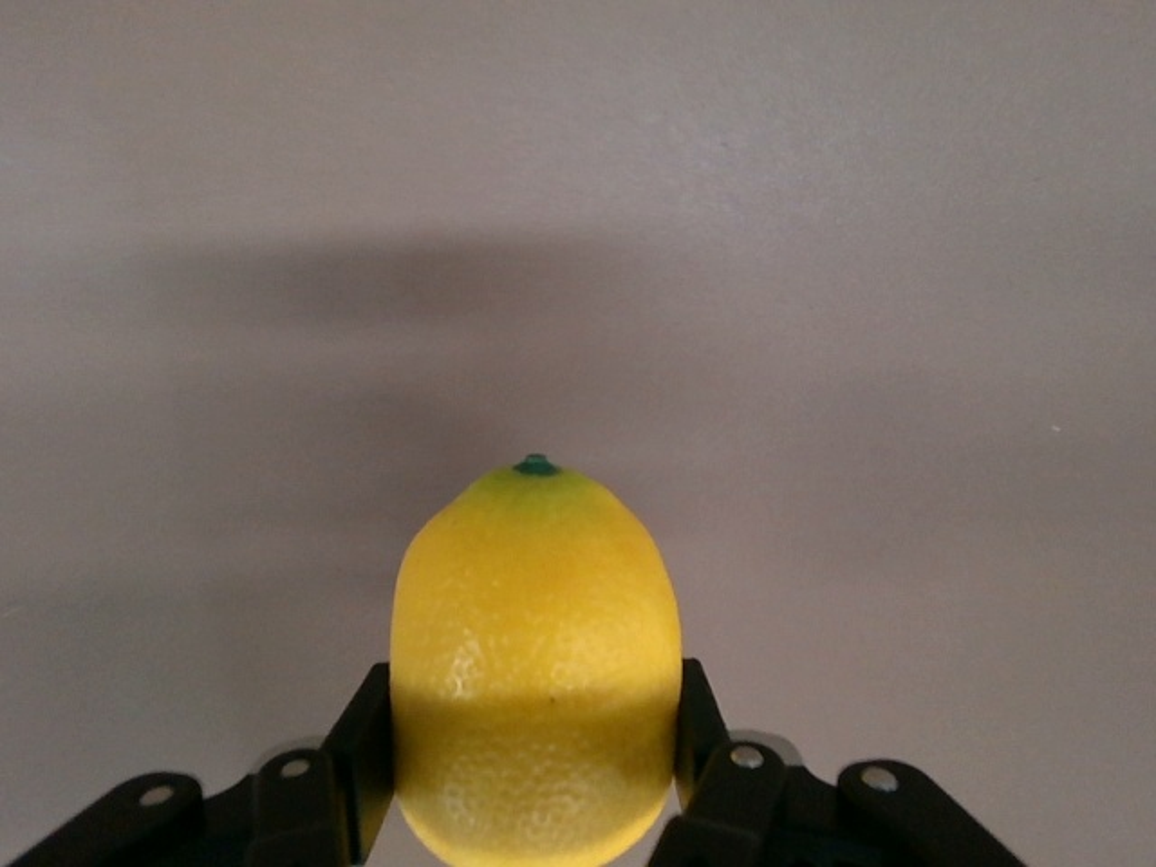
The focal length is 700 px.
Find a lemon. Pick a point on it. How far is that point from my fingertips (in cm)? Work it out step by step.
Where the fingertips would meet: pixel (536, 690), depth ≈ 16.4 cm
Lemon: pixel (535, 642), depth ≈ 12.6 cm
Forward = object depth - fingertip depth = 12.6 - 16.4 = -3.8 cm
Right of the fingertips ≈ 0.2 cm
Down from the fingertips ≈ -2.3 cm
Total distance = √(forward² + right² + down²) = √((-3.8)² + 0.2² + (-2.3)²) = 4.4 cm
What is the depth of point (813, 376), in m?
0.269
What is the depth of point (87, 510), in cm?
28.4
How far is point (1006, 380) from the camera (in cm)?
27.0
